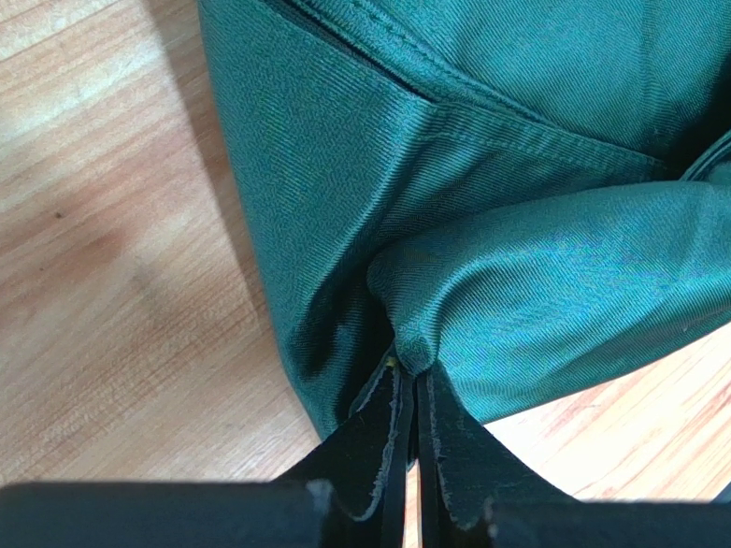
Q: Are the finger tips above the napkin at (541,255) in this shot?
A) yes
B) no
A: B) no
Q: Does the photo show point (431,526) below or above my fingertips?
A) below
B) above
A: A) below
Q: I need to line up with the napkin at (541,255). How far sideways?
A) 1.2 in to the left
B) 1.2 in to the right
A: B) 1.2 in to the right
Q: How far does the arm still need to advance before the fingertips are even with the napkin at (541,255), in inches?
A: 0.7 in
